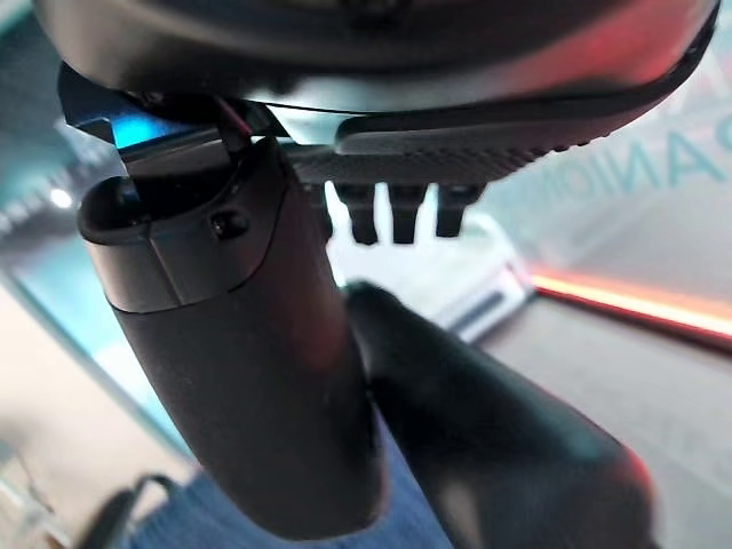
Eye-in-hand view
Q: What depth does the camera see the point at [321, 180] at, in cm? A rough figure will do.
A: roughly 9 centimeters
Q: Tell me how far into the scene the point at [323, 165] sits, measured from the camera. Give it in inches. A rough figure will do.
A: roughly 3 inches
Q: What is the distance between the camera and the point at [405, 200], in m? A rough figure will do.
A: roughly 0.13 meters
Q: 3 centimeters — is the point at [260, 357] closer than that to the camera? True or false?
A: false
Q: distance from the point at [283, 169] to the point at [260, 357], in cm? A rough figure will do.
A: roughly 3 centimeters
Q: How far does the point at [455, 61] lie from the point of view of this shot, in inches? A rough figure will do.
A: roughly 2 inches
